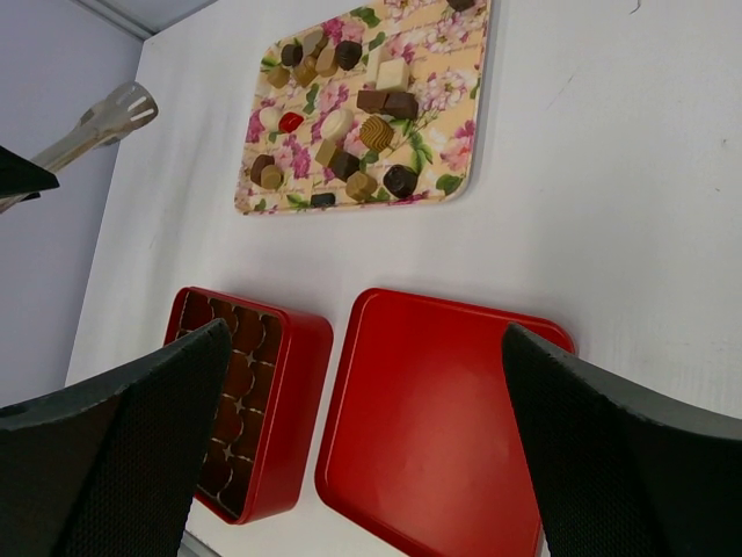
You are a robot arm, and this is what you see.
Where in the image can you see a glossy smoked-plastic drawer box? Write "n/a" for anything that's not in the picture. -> n/a
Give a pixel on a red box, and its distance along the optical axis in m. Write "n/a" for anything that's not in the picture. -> (298, 383), 0.388 m
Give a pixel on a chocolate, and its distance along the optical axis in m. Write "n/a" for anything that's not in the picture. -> (372, 131), 0.407 m
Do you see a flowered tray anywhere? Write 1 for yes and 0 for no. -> 1
